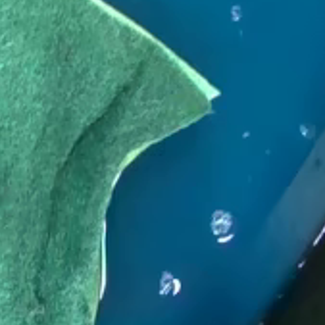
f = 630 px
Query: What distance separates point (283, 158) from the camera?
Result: about 21.9 centimeters
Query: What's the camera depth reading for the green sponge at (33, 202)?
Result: about 16.1 centimeters
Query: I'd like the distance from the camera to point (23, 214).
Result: about 16.1 centimeters
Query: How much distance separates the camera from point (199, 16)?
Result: about 19.6 centimeters
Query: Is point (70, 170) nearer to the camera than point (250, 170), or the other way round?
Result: point (70, 170)
